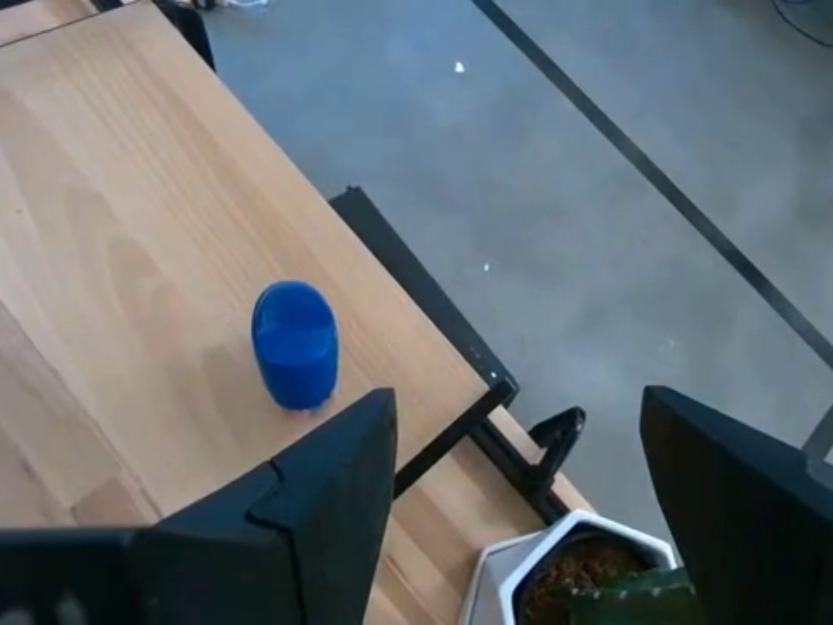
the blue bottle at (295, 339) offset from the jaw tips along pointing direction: 0.155 meters
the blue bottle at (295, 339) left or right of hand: left
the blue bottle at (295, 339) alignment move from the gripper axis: left by 0.098 meters; down by 0.052 meters
